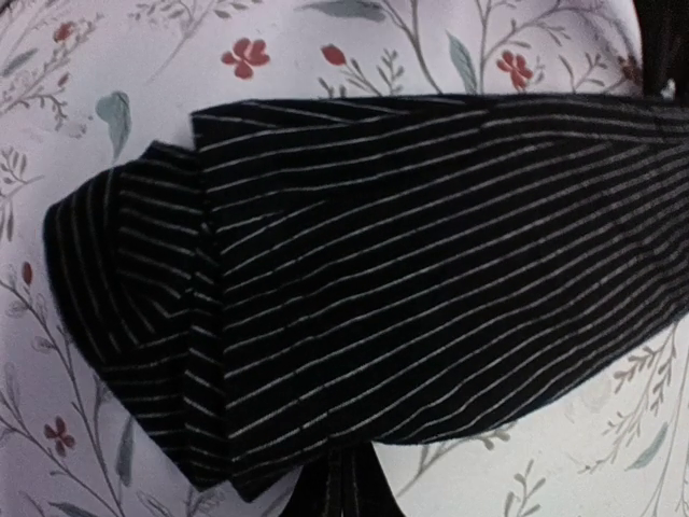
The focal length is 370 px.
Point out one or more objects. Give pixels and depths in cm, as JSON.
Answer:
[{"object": "underwear", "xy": [431, 269], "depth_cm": 9.6}]

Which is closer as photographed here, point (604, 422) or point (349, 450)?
point (349, 450)

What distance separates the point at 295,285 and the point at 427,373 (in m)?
0.042

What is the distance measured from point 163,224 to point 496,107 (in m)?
0.107

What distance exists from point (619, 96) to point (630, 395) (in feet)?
0.389

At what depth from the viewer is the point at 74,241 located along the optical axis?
0.087m

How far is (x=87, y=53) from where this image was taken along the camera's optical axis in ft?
0.347

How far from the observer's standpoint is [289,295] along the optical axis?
0.093 m

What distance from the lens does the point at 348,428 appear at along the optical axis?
3.37 inches

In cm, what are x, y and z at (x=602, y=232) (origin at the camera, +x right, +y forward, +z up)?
(8.5, 9.9, 0.7)

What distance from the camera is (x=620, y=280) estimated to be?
0.097 meters

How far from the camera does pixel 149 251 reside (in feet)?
0.294

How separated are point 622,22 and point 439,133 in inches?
5.66

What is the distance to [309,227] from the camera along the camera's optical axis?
96 millimetres

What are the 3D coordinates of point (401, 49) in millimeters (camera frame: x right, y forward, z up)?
(20, 111, 70)

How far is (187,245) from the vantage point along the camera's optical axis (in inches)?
3.63

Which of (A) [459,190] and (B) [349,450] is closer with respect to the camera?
(B) [349,450]
